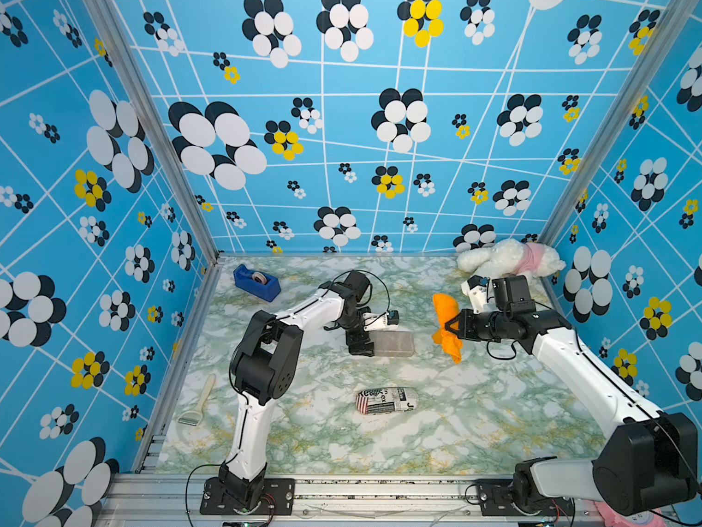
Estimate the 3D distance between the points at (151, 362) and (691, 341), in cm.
126.0
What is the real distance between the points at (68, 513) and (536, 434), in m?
1.023
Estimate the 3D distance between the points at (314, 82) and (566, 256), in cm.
90.7
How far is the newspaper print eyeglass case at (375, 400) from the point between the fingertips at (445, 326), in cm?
25.8
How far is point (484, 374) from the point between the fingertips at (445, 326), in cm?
22.5
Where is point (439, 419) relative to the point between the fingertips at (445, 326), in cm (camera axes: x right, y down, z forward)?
-0.9, 24.1, 2.4
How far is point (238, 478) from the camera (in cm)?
64.0
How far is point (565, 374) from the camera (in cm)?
52.7
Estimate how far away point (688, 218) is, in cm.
70.8
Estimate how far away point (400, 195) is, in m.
1.091
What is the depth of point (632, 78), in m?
0.800
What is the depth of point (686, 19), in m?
0.701
